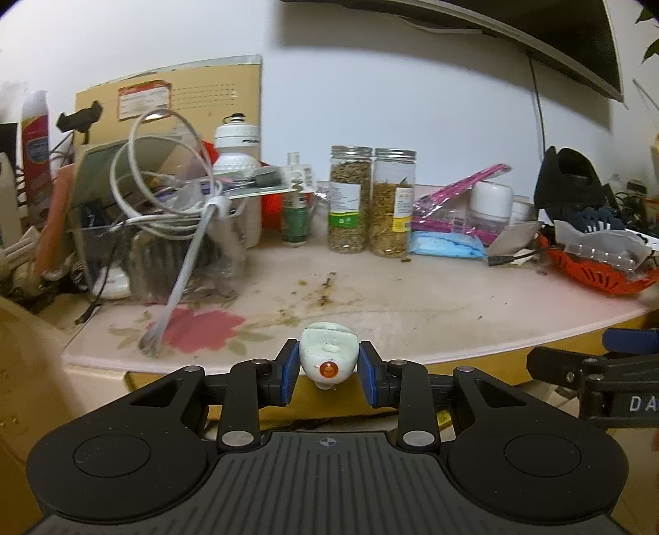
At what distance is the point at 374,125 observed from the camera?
523mm

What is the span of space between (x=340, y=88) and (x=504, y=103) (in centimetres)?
37.3

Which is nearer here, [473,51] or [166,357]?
[166,357]

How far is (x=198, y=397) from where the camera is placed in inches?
3.25

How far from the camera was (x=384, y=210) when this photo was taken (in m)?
0.394

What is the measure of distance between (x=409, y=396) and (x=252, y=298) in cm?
23.5

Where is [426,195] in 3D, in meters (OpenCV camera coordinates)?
(0.170, -0.143, 0.499)

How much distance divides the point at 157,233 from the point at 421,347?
24.9cm

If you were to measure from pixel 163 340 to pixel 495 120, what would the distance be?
71.2 centimetres

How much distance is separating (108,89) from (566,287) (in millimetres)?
827

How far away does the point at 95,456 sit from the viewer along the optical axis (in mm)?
43

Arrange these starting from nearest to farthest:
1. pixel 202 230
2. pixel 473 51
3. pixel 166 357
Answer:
1. pixel 166 357
2. pixel 202 230
3. pixel 473 51

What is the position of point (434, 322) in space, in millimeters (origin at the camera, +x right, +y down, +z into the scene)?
(96, 39, 261)

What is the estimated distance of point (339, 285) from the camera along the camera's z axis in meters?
0.326

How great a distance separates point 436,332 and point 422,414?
0.187m

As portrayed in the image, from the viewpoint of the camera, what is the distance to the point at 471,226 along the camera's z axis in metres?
0.470

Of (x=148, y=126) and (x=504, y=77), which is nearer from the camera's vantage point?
(x=148, y=126)

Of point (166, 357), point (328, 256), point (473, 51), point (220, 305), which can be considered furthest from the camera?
point (473, 51)

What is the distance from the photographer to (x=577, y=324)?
0.808ft

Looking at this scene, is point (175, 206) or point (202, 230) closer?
point (202, 230)

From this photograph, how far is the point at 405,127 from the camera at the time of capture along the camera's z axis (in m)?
0.530

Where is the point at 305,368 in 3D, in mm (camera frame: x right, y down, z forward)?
(-10, 42, 138)

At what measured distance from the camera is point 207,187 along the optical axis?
337 mm
